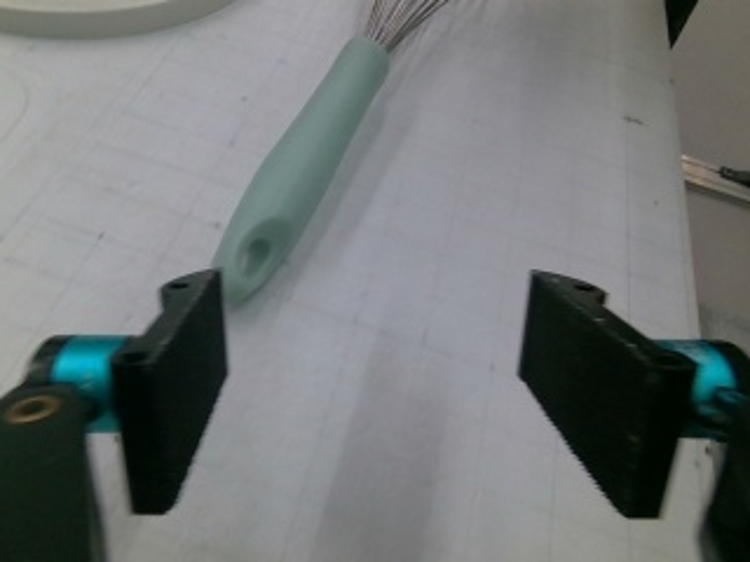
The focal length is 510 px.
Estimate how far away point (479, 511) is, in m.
0.148
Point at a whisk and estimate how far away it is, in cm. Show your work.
Pixel: (305, 146)
Endpoints: (292, 124), (343, 156)
Apparent size = sqrt((343 - 292)^2 + (156 - 124)^2) = 60 px
Physical size: about 2.2 cm
Depth = focal length * physical size / apparent size = 510 * 2.2 / 60 = 18.7 cm
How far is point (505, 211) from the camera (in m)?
0.207
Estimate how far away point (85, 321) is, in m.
0.163
